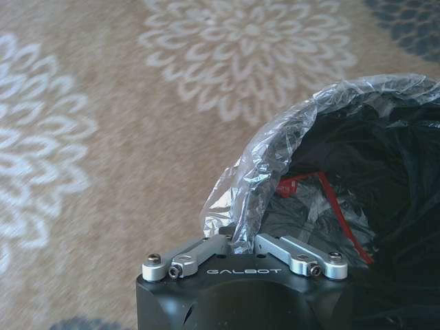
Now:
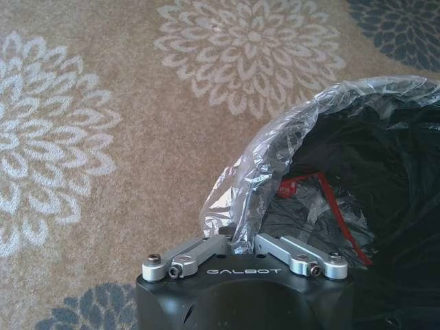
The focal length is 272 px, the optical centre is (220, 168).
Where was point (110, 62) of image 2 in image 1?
[87, 61]
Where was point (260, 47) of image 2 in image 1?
[259, 43]
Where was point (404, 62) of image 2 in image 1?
[426, 58]
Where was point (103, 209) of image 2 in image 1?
[73, 231]
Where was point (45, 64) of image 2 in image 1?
[14, 65]
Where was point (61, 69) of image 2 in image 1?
[32, 71]
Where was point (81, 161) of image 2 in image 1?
[51, 176]
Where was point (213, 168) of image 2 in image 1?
[200, 183]
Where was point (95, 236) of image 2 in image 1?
[64, 262]
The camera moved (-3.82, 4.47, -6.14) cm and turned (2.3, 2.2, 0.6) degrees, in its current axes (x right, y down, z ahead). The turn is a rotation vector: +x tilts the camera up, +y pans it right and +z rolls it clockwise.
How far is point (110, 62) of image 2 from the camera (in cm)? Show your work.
Same point in image 1: (87, 61)
Lens distortion: small
With the camera's turn undone = (87, 61) rotated by (-2.3, -2.2, -0.6) degrees = (75, 73)
Parallax in x = 75 − 110 = -35 px
Pixels from centre = 75 − 220 = -145 px
Depth = (focal length × move right − pixels from centre × move ahead) / parallax = (272 × (-3.82) − (-145) × (-6.14)) / (-35) = (-1039.04 − 890.3) / (-35) = -1929.34 / (-35) = 55.1 cm
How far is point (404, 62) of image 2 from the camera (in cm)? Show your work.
Same point in image 1: (426, 58)
Lens distortion: small
With the camera's turn undone = (426, 58) rotated by (-2.3, -2.2, -0.6) degrees = (406, 71)
Parallax in y = 71 − 62 = 9 px, too small to triangulate
Depth ≈ 68.3 cm
